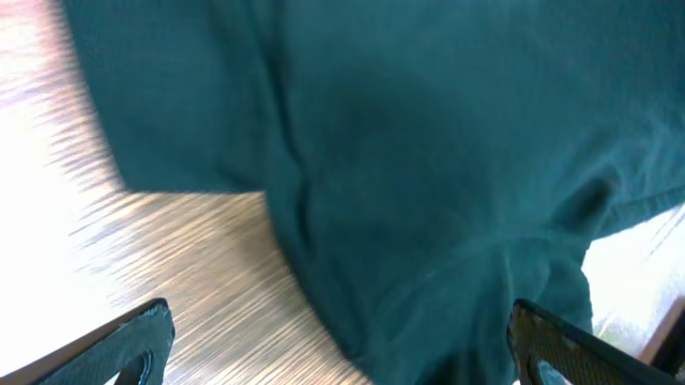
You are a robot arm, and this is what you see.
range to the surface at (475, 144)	21.8 cm
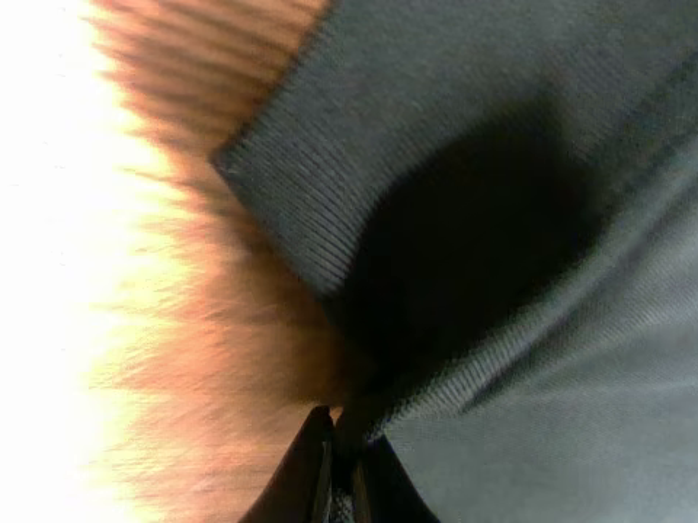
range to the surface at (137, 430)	8.9 cm
